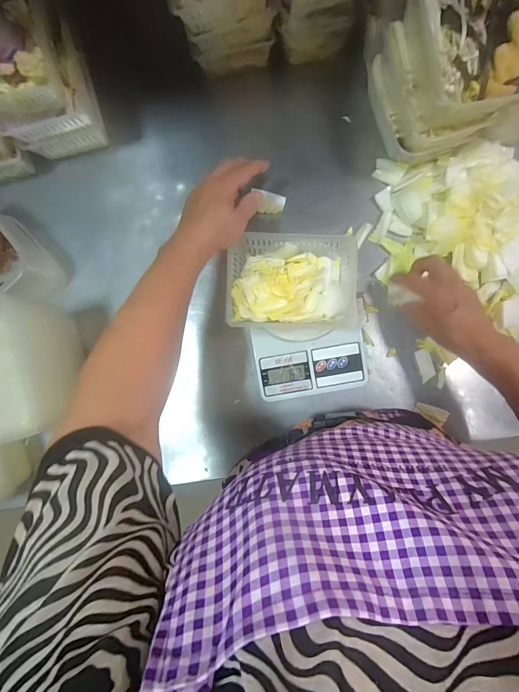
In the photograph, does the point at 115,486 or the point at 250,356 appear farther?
the point at 250,356

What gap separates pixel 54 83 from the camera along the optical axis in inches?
16.53

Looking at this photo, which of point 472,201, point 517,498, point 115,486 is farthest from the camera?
point 472,201

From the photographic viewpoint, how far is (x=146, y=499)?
24.8 centimetres

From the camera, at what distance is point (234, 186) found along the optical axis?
0.42 m

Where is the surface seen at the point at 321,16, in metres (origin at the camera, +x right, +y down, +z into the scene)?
(0.079, -0.412, 0.453)

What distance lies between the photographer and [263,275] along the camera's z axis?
1.501ft

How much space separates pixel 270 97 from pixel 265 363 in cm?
43.9

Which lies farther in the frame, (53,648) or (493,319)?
(493,319)

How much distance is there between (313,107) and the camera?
1.935ft

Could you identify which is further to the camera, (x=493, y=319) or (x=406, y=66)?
(x=493, y=319)

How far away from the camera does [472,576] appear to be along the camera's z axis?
0.16 meters

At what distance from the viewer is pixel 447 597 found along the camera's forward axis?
0.16 meters

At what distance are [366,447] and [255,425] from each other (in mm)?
281

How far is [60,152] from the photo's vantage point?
52.2cm

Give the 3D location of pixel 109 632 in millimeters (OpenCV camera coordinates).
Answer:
(-69, 133, 169)

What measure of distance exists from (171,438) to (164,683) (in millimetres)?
392

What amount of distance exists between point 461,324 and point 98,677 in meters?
0.42

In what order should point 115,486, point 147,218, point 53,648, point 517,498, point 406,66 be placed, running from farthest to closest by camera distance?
point 147,218 → point 406,66 → point 115,486 → point 517,498 → point 53,648

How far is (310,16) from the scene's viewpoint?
1.484 ft

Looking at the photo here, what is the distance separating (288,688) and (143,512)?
0.13 meters

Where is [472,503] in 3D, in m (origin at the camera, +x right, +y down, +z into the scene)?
(0.125, 0.092, 0.199)

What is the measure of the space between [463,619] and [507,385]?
293 mm
